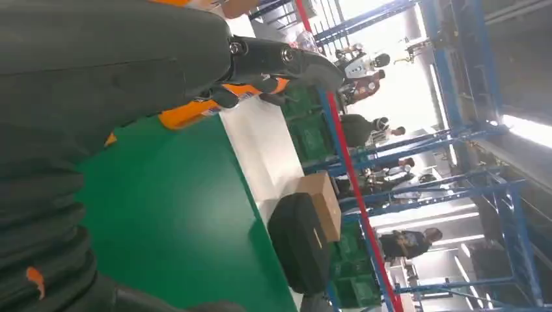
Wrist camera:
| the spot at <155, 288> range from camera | 37.3 centimeters. |
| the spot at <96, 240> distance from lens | 32.7 centimeters. |
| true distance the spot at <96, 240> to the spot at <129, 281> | 6.6 centimeters. |
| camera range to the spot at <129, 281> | 34.5 centimeters. |
